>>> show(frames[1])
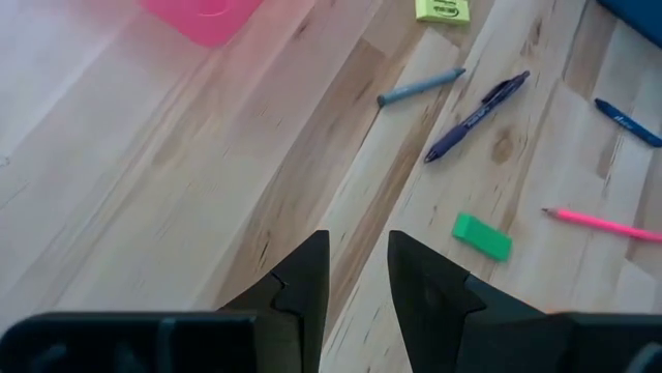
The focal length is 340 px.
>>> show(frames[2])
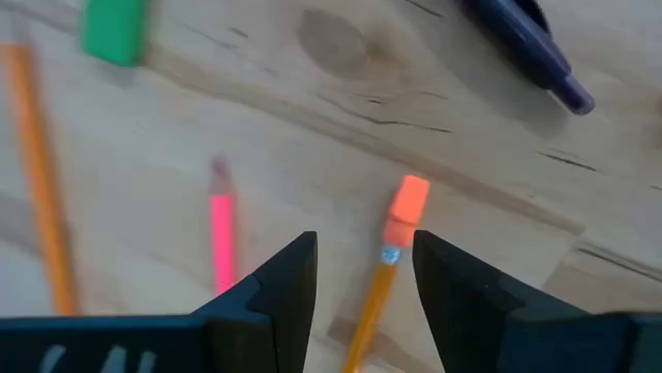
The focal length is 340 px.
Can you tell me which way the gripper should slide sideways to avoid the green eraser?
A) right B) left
A

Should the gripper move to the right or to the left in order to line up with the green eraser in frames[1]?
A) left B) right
B

